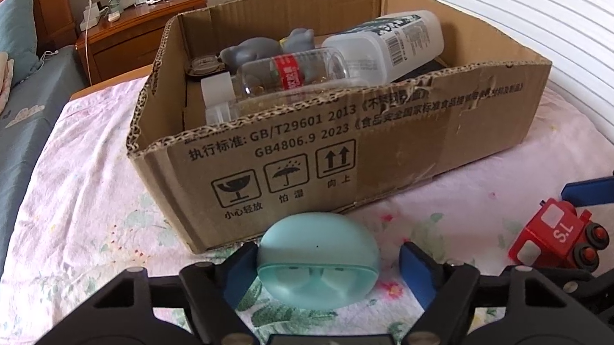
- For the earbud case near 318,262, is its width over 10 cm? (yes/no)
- no
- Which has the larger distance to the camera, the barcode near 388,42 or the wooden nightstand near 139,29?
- It would be the wooden nightstand.
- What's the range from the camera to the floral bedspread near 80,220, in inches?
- Roughly 6.9 in from the viewpoint.
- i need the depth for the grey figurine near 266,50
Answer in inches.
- Depth: 8.7 in.
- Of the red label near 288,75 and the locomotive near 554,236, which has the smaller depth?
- The locomotive.
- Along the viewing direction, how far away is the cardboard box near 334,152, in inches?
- Estimated at 5.8 in.
